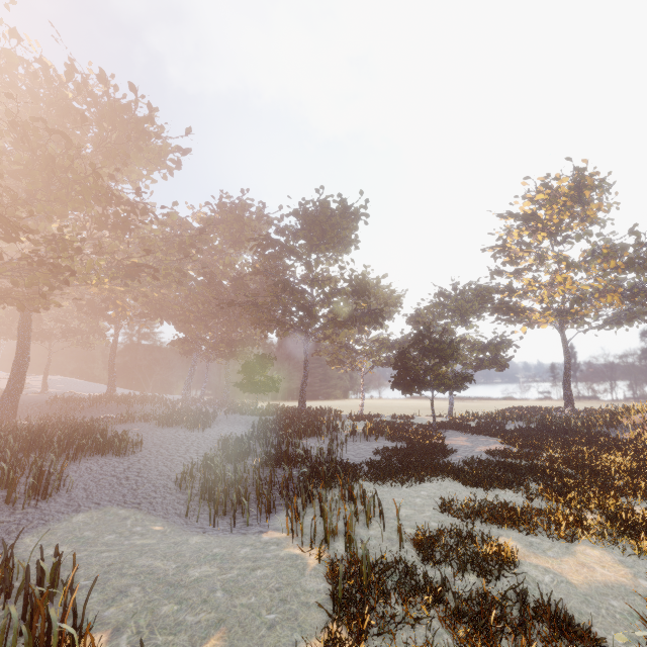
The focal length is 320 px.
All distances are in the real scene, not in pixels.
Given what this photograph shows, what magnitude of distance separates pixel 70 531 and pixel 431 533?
12.1 metres

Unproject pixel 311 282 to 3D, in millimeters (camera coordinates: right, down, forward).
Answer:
(-1187, -4181, 33031)

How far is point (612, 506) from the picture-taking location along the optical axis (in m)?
11.8

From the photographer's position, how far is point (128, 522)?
1213cm

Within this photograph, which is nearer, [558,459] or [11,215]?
[558,459]

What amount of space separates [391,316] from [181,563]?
151 feet

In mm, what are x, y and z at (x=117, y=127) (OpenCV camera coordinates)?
(-21065, -20030, 33125)

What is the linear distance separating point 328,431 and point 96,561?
752 inches

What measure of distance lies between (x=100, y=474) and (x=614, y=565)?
2087 cm

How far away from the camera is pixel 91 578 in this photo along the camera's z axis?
8219 mm

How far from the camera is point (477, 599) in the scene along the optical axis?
7246 millimetres

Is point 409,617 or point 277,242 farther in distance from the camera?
point 277,242

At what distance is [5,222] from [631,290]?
187ft

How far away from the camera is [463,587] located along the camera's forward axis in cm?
766

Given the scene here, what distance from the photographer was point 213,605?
7117mm

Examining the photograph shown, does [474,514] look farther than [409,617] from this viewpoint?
Yes

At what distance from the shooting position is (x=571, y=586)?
25.2 ft

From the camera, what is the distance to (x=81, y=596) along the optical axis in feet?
24.5

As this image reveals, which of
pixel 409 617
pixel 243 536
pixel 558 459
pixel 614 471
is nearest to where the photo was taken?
pixel 409 617

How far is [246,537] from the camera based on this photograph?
34.9 ft

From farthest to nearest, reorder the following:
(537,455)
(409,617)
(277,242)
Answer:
(277,242) → (537,455) → (409,617)

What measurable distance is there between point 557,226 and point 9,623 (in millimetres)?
61929

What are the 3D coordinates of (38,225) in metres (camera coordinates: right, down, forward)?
(-22.24, -7.62, 25.28)
